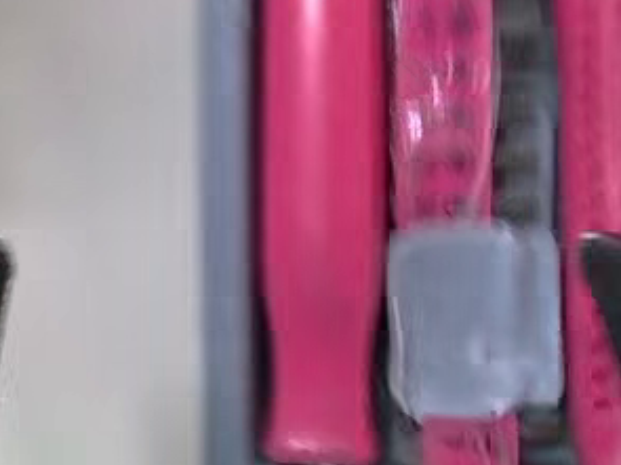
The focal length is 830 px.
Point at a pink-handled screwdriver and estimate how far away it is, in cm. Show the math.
Location: (321, 7)
Edges: (268, 316), (377, 316)
Size in the image = 377 - 268 = 109 px
Physical size: about 1.9 cm
Distance = focal length * physical size / size in the image = 830 * 1.9 / 109 = 14.5 cm
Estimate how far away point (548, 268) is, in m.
0.14
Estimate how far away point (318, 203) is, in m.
0.14
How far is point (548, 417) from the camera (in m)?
0.14
